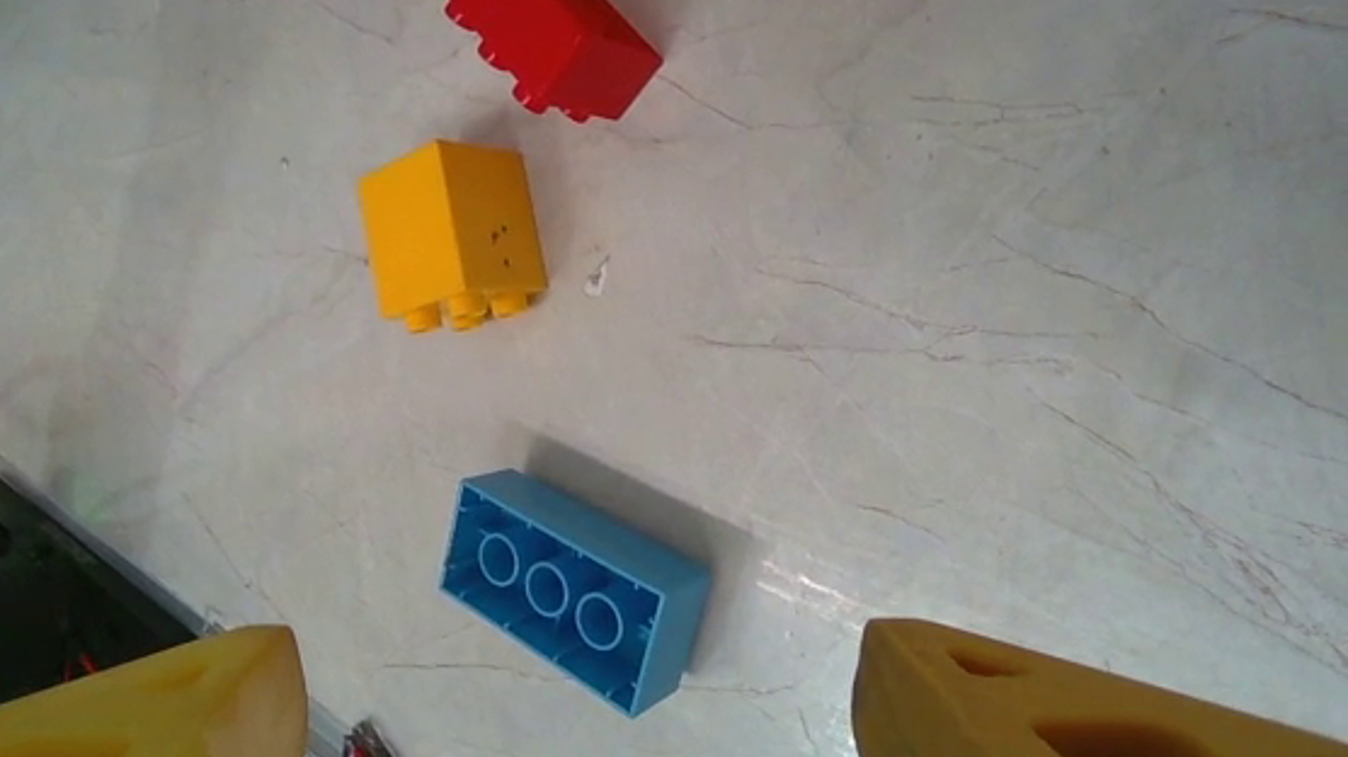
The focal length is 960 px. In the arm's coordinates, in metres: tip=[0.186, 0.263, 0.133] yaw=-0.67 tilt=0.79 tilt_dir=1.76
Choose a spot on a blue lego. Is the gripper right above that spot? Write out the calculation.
Blue lego: at (607, 602)
Where the gripper would land: (951, 500)
Error right in the picture ≈ -0.075 m
Error up in the picture ≈ -0.029 m
Picture right, in the arm's axes = (cos(yaw), sin(yaw)) = (cos(-0.67), sin(-0.67)) = (0.784, -0.621)
Picture up, in the arm's axes = (-sin(yaw), cos(yaw)) = (0.621, 0.784)
Move = error right × picture right + error up × picture up = -0.075 × (0.784, -0.621) + (-0.029) × (0.621, 0.784) = (-0.077, 0.024) m
Goal = tip + move = (0.186, 0.263) + (-0.077, 0.024) = (0.109, 0.287) m
Distance to move = √((-0.077)² + 0.024²) = 0.081 m
Lined up (within 0.02 m)? 0.081 ≥ 0.02, so no
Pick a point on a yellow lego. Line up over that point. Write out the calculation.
Yellow lego: at (452, 209)
Where the gripper would land: (951, 500)
Error right in the picture ≈ -0.108 m
Error up in the picture ≈ 0.065 m
Picture right, in the arm's axes = (cos(yaw), sin(yaw)) = (cos(-0.67), sin(-0.67)) = (0.784, -0.621)
Picture up, in the arm's axes = (-sin(yaw), cos(yaw)) = (0.621, 0.784)
Move = error right × picture right + error up × picture up = -0.108 × (0.784, -0.621) + 0.065 × (0.621, 0.784) = (-0.044, 0.118) m
Goal = tip + move = (0.186, 0.263) + (-0.044, 0.118) = (0.142, 0.381) m
Distance to move = √((-0.044)² + 0.118²) = 0.126 m
Already lined up (within 0.02 m)? 0.126 ≥ 0.02, so no
